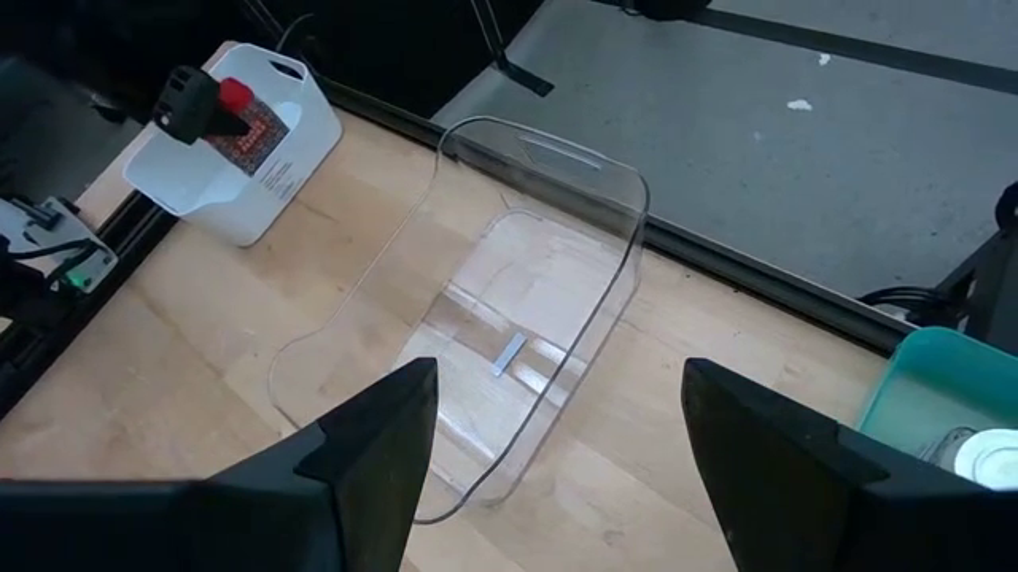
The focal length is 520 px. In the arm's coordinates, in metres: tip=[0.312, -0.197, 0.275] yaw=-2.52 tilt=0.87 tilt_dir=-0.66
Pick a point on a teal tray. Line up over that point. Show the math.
Teal tray: pixel (945, 390)
Where the gripper would land: (661, 490)
Gap right in the image ≈ 0.182 m
Gap up in the image ≈ 0.054 m
Image right, in the arm's axes = (cos(yaw), sin(yaw)) = (cos(-2.52), sin(-2.52)) = (-0.813, -0.582)
Image up, in the arm's axes = (-sin(yaw), cos(yaw)) = (0.582, -0.813)
Move = gap right × image right + gap up × image up = 0.182 × (-0.813, -0.582) + 0.054 × (0.582, -0.813) = (-0.117, -0.150) m
Goal = tip + move = (0.312, -0.197) + (-0.117, -0.150) = (0.195, -0.347) m
Length of the move = √((-0.117)² + (-0.150)²) = 0.190 m
Lined up before moving (within 0.02 m)? 0.190 ≥ 0.02, so no
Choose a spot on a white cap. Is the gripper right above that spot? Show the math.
White cap: pixel (988, 453)
Where the gripper would land: (661, 490)
Gap right in the image ≈ 0.145 m
Gap up in the image ≈ 0.002 m
Image right, in the arm's axes = (cos(yaw), sin(yaw)) = (cos(-2.52), sin(-2.52)) = (-0.813, -0.582)
Image up, in the arm's axes = (-sin(yaw), cos(yaw)) = (0.582, -0.813)
Move = gap right × image right + gap up × image up = 0.145 × (-0.813, -0.582) + 0.002 × (0.582, -0.813) = (-0.117, -0.086) m
Goal = tip + move = (0.312, -0.197) + (-0.117, -0.086) = (0.195, -0.283) m
Length of the move = √((-0.117)² + (-0.086)²) = 0.145 m
Lined up (within 0.02 m)? 0.145 ≥ 0.02, so no
